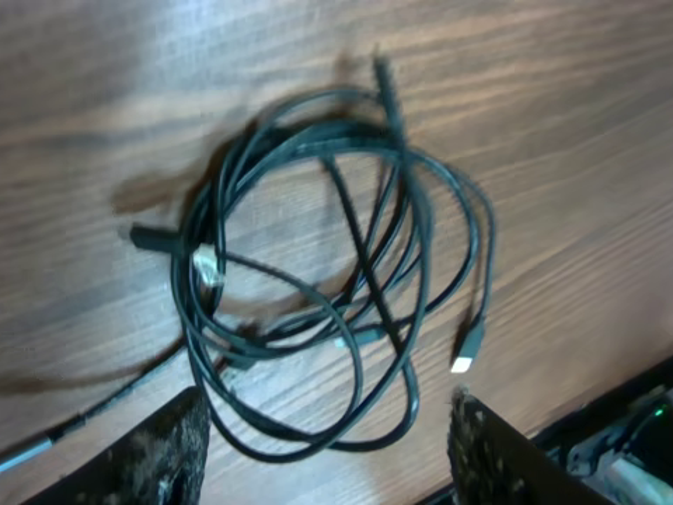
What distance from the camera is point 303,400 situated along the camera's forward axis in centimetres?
28.5

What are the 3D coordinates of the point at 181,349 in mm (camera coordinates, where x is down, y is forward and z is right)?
(50, 233, -80)

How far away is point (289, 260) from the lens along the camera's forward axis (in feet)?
0.78

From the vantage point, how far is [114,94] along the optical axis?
0.17 metres

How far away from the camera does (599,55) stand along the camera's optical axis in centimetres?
25.9

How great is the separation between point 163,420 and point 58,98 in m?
0.15

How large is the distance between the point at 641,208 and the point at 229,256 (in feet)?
1.00

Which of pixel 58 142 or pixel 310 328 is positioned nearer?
pixel 58 142

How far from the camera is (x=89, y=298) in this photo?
0.669ft

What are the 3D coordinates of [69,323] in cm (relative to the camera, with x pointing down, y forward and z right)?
(3.2, 20.5, -12.1)

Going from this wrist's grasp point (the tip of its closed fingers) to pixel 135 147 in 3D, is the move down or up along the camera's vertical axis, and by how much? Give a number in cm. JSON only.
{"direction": "up", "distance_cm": 7.6}

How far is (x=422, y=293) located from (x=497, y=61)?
130mm

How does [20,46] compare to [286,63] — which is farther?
[286,63]

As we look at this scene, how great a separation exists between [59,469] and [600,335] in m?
0.41

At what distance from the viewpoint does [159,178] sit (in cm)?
19.4

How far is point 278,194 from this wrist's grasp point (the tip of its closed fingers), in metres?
0.14

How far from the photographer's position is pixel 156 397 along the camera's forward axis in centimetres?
24.1

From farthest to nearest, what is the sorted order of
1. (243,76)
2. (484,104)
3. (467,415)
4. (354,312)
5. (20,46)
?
(354,312)
(484,104)
(243,76)
(20,46)
(467,415)

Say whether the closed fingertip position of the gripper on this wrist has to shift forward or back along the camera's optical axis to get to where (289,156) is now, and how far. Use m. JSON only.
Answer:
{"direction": "forward", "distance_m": 0.112}

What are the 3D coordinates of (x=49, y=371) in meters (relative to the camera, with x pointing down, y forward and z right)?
(0.056, 0.211, -0.134)

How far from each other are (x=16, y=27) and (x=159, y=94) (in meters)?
0.05

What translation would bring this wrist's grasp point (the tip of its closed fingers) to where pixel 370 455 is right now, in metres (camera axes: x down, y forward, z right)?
(0.117, 0.242, 0.026)

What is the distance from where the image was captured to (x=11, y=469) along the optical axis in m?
0.23

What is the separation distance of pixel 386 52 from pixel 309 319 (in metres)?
0.14

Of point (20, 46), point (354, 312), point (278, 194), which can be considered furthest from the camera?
point (354, 312)

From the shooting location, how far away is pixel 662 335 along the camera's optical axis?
440 mm

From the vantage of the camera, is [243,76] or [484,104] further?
[484,104]
